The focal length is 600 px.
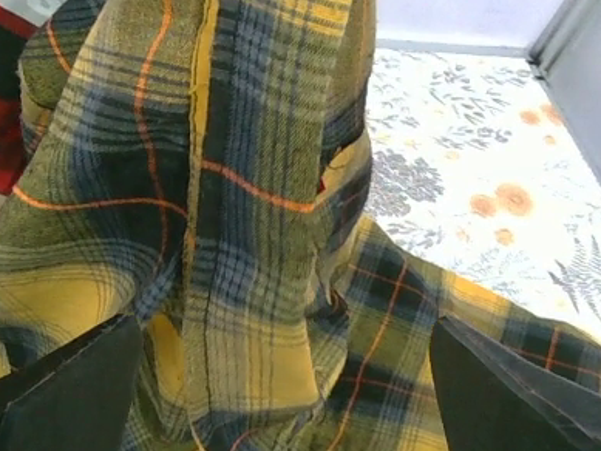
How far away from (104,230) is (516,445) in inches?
5.27

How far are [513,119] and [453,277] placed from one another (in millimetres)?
284

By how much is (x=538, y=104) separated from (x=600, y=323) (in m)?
0.299

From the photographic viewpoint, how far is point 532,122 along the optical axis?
0.700 m

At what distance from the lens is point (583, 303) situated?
551mm

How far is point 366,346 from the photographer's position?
433 mm

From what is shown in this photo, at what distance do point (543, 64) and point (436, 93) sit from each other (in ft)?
0.706

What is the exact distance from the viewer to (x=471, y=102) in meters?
0.695

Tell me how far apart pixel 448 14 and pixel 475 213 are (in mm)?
288

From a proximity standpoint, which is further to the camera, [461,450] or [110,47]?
[110,47]

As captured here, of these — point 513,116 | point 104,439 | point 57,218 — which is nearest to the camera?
point 104,439

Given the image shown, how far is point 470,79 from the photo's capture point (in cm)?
72.3

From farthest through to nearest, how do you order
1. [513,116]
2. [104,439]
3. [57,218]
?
[513,116], [57,218], [104,439]

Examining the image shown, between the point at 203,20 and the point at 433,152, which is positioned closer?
the point at 203,20

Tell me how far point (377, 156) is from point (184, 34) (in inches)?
18.67

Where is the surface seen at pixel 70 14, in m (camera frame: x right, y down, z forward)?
(-0.073, -0.067, 0.192)

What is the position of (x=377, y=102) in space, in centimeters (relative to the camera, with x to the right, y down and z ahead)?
(8.3, -13.2, 65.5)

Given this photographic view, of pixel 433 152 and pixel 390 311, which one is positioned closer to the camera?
pixel 390 311

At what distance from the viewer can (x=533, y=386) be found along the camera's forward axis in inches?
3.88

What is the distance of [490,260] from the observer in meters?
0.556

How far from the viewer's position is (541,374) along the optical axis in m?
0.106

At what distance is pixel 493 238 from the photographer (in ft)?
1.882

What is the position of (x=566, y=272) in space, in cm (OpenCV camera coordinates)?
(25.3, 4.5, 56.9)
